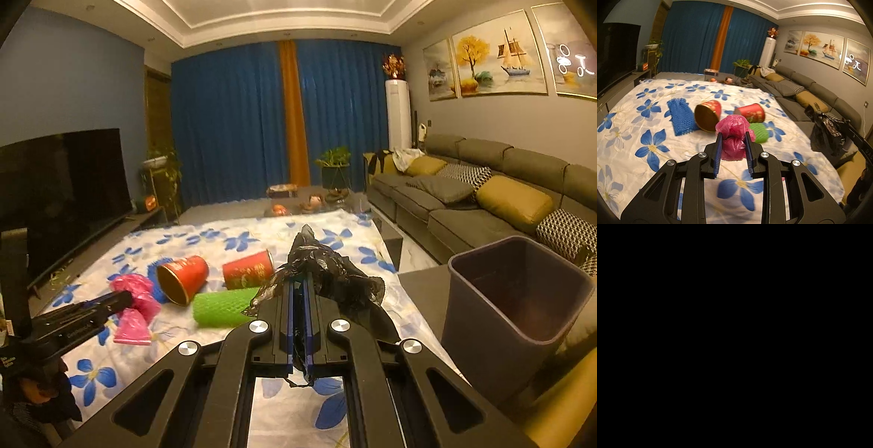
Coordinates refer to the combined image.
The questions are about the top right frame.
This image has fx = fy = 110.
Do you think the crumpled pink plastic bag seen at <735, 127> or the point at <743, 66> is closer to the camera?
crumpled pink plastic bag seen at <735, 127>
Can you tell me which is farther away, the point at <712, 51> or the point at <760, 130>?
point at <712, 51>
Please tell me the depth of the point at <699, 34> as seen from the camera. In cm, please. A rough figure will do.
236
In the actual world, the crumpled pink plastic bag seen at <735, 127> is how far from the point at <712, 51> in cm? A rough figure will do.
323
